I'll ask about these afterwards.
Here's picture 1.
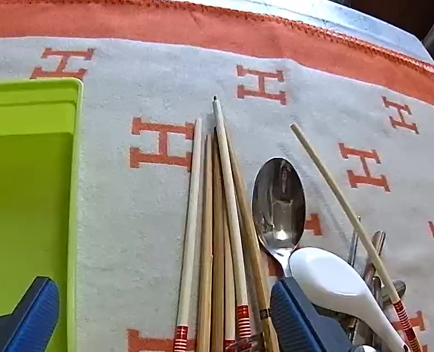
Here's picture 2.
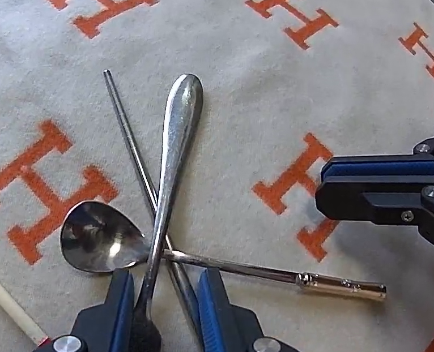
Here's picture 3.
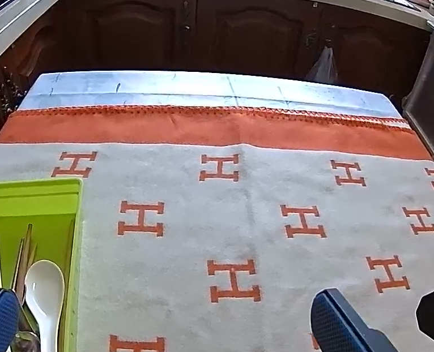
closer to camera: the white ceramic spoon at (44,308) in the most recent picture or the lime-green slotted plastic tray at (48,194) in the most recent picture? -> white ceramic spoon
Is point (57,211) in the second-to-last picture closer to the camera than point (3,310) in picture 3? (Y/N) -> N
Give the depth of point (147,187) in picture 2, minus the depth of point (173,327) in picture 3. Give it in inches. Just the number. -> -5.3
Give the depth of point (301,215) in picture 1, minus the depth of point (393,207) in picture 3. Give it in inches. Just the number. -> -7.2
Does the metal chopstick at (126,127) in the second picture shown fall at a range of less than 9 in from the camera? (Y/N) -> Y
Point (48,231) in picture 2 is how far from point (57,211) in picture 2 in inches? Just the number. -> 0.3
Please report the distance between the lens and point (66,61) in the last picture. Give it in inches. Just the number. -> 33.9
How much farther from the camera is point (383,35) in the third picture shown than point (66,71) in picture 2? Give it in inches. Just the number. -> 30.7
